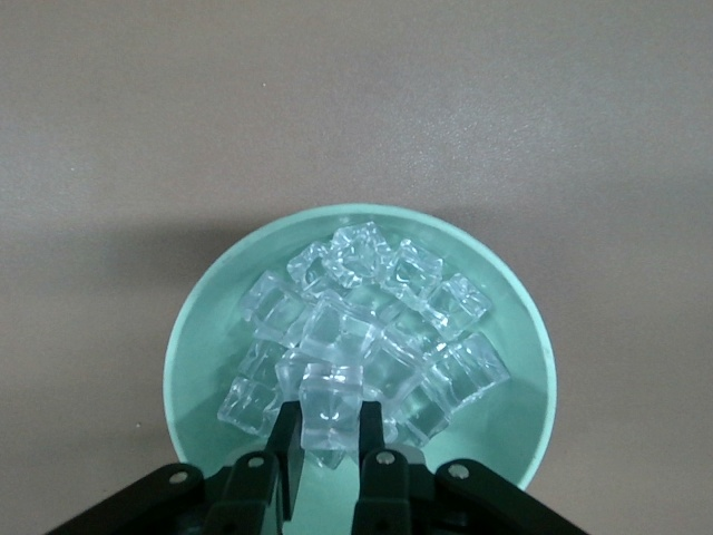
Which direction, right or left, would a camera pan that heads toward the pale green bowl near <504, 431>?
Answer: right
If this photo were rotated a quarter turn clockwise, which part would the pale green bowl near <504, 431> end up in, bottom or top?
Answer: bottom
